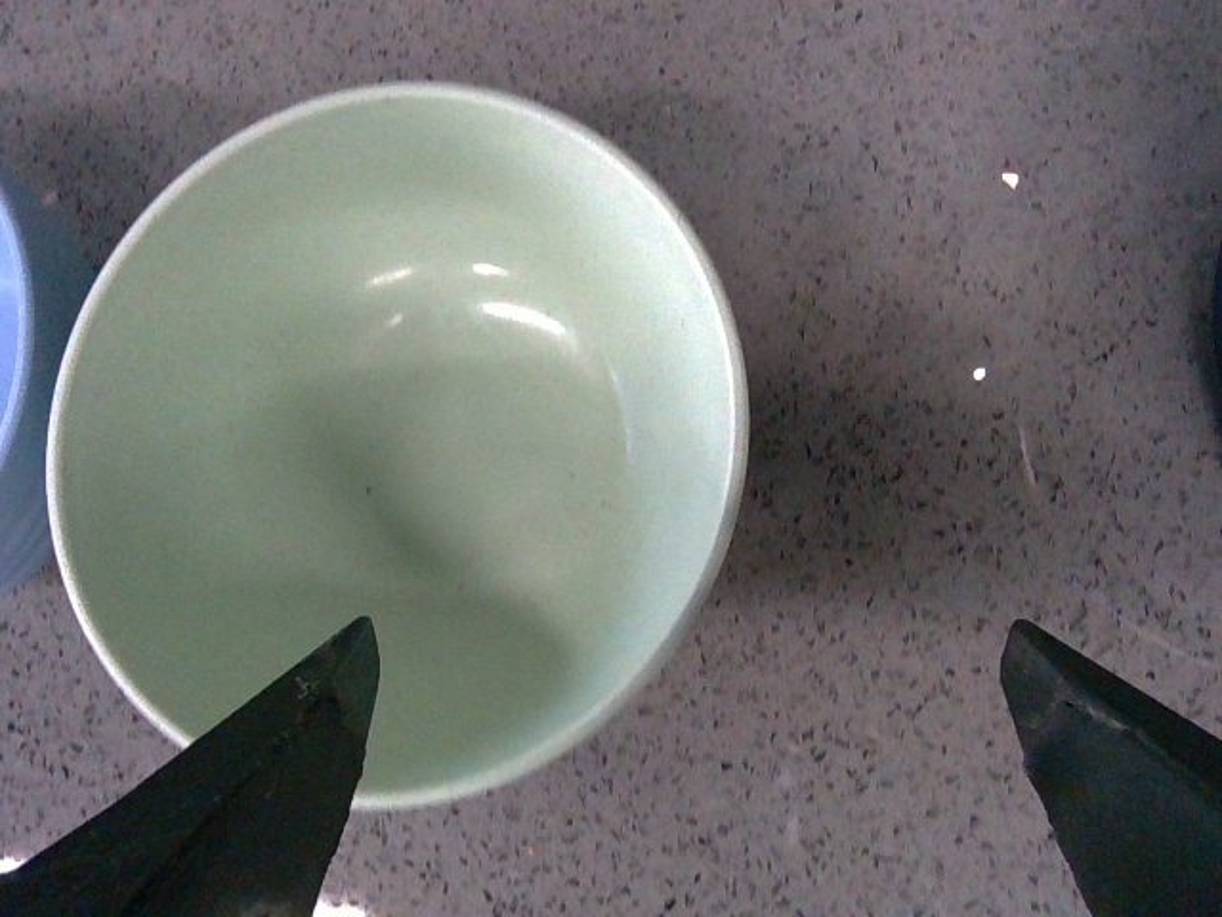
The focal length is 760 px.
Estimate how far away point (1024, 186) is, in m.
0.180
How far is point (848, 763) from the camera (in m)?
0.168
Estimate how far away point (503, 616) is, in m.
0.181
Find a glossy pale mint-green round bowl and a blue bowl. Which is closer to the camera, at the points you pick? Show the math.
Glossy pale mint-green round bowl: at (401, 371), depth: about 18.9 cm
Blue bowl: at (44, 268), depth: about 15.2 cm
Compare the depths: 15.2 < 18.9
Closer to the camera: blue bowl
